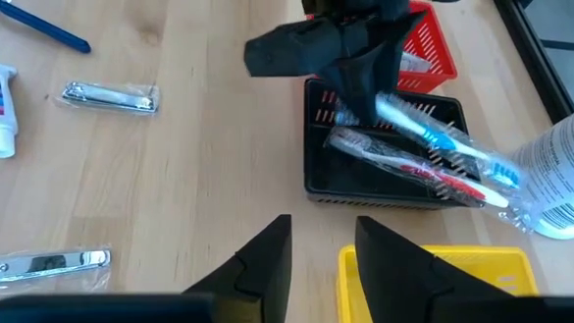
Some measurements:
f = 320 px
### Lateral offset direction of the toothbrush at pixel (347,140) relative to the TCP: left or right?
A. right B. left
A

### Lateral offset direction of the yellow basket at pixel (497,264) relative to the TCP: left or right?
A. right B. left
A

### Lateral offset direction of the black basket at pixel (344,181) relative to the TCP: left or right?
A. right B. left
A

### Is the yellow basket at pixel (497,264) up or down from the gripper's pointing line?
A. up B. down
B

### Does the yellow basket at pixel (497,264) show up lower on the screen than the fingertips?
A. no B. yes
B

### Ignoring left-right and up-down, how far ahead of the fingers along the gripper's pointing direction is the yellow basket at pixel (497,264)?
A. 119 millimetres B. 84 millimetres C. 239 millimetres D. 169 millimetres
A

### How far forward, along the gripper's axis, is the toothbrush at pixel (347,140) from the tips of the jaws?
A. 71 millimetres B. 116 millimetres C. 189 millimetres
C

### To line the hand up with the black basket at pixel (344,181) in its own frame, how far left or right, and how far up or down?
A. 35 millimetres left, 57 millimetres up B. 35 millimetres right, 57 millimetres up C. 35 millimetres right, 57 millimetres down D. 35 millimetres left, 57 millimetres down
C

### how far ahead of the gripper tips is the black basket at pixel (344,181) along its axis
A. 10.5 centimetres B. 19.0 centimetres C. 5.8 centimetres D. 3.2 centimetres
B

